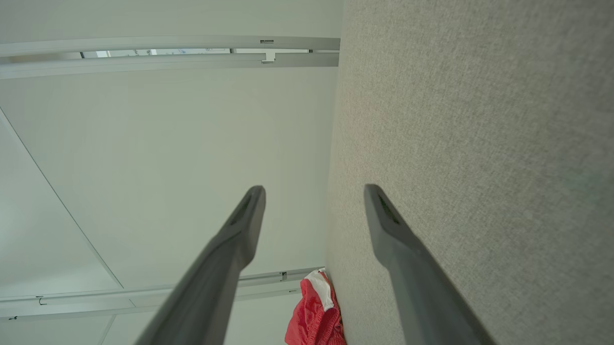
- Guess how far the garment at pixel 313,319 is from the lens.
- 516 millimeters, roughly.
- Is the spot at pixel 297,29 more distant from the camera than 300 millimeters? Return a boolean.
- true
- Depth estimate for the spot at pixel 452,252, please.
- The camera is 175 millimeters from the spot at pixel 452,252.
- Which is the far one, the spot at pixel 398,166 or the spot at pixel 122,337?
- That would be the spot at pixel 122,337.
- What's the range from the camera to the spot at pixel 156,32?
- Roughly 628 millimeters.
